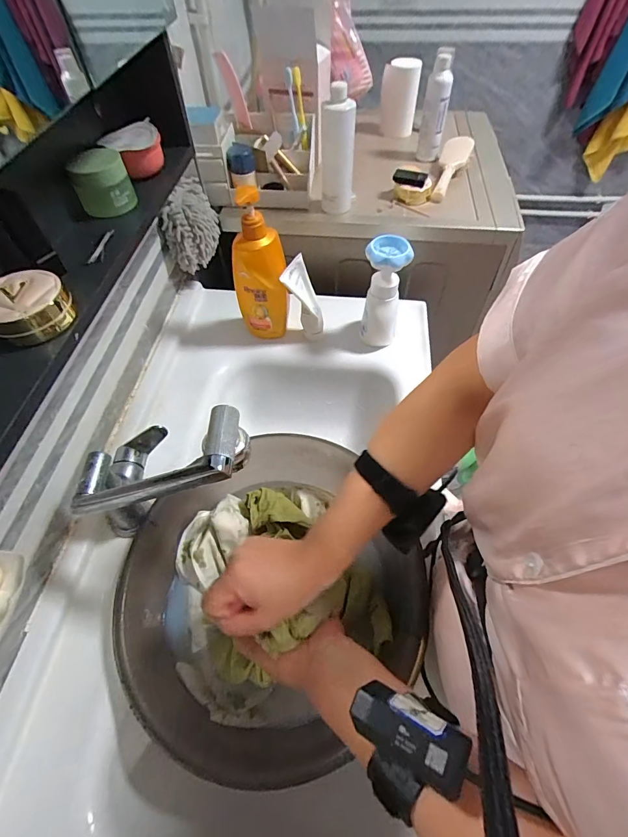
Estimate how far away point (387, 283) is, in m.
0.667
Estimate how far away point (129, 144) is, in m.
0.488
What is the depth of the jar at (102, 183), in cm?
46.9
